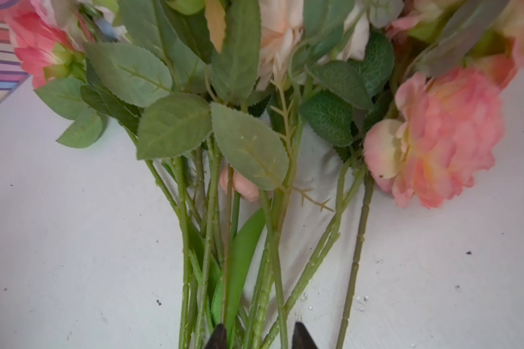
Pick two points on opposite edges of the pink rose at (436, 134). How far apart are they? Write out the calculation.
Real size ≈ 5.4 cm
Edges: (396, 93), (473, 172)
Size in pixels = √((473 − 396)² + (172 − 93)²) = 110 px
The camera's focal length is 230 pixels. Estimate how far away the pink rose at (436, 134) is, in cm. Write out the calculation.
Distance from the camera = focal length × real size / size in pixels = 230 × 5.4 / 110 = 11.3 cm
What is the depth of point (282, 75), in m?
0.137
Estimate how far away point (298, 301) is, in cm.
17.1
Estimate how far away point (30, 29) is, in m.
0.218
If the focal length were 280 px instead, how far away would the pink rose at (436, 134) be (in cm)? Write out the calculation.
Distance from the camera = focal length × real size / size in pixels = 280 × 5.4 / 110 = 13.7 cm
